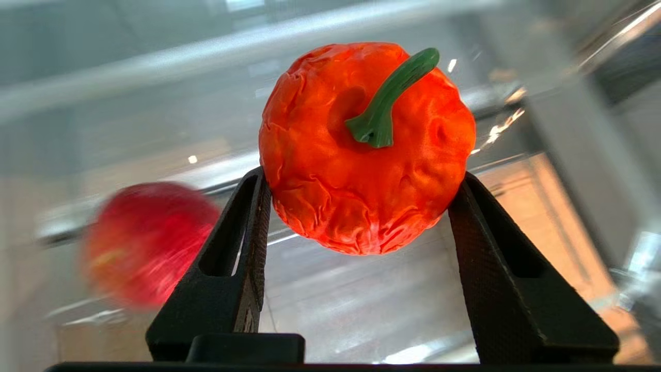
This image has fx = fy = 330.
**Question:** What's the distance to pixel <287, 59> from the camera position? Use millimeters.
**Answer:** ~311 millimeters.

**Question:** Depth estimate for pixel <216, 192>, please. Use millimeters.
**Answer:** ~298 millimeters.

**Question:** Pixel <216, 192> from pixel <287, 59>, distance? Use millimeters.
**Answer:** ~140 millimeters.

